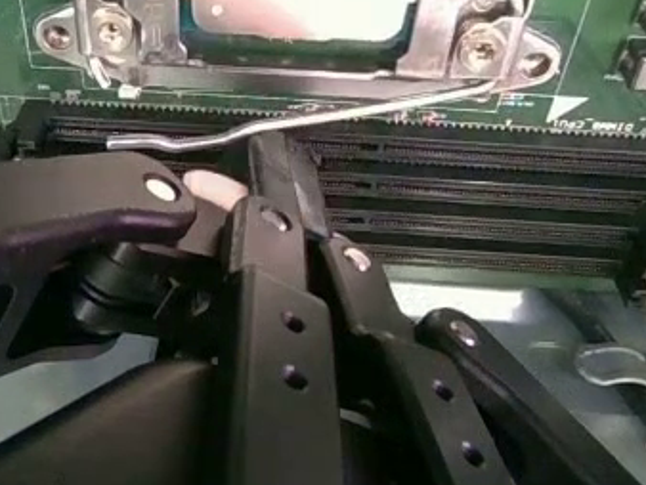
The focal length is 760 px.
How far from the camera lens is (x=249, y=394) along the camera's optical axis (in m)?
0.077

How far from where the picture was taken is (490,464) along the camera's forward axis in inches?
3.53

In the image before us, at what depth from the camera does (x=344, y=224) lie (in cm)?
18.1

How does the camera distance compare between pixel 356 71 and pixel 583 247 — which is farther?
pixel 583 247

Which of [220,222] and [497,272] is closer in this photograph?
[220,222]

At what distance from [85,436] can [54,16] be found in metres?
0.101

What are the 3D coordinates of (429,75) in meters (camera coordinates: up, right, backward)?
(0.033, 0.020, -0.152)

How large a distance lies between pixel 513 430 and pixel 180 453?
0.176 ft

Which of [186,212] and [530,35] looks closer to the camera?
[186,212]

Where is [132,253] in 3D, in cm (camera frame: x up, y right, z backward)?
(-0.1, -2.7, -10.3)

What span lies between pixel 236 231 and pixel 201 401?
35 millimetres

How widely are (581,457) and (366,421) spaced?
3.0cm

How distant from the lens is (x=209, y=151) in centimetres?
16.1

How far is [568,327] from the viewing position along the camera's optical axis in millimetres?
197

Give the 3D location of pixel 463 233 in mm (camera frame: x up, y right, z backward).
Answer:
(2, 32, -184)

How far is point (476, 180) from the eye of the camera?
0.173m

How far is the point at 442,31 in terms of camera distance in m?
0.142

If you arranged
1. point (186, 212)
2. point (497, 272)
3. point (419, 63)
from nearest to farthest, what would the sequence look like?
point (186, 212), point (419, 63), point (497, 272)

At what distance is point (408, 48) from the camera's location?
0.473 feet

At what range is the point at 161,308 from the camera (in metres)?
0.110

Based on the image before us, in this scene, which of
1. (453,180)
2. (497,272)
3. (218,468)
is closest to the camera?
(218,468)

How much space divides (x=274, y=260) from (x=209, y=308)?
0.012 meters

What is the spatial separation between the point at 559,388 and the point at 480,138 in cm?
6.3
